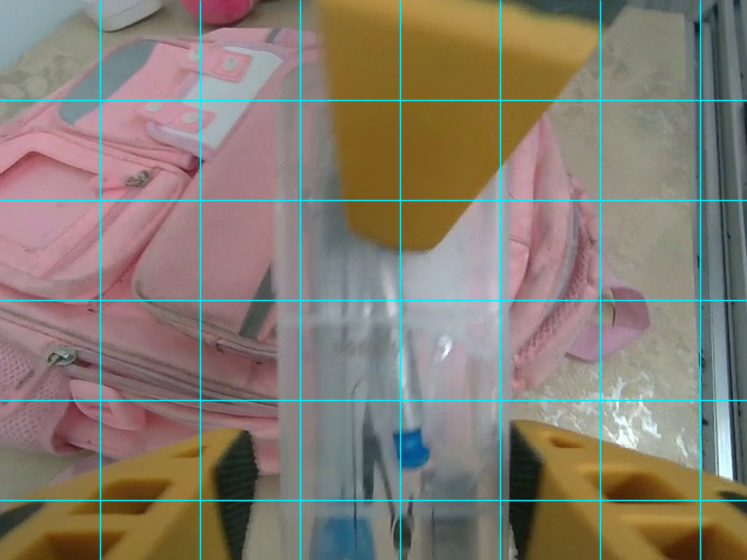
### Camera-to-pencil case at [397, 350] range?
8.5 centimeters

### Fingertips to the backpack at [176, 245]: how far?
17.7 centimeters

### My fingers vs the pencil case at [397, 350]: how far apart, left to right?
right by 0.3 centimeters

